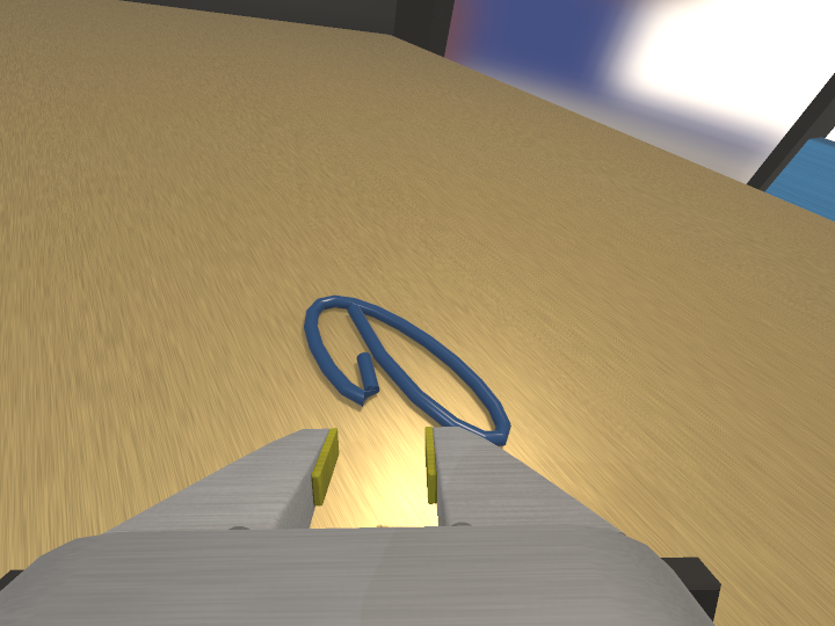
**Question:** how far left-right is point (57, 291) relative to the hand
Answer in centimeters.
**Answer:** That's 16 centimeters left.

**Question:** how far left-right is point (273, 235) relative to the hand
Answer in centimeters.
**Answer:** That's 8 centimeters left.

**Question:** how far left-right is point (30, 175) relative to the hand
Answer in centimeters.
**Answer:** That's 24 centimeters left.

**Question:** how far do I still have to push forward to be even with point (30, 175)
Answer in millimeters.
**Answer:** Around 160 millimeters to go.

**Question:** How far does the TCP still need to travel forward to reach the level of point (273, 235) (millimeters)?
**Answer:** 147 millimeters forward.

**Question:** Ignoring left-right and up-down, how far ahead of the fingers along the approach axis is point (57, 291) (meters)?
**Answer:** About 0.08 meters along the axis.

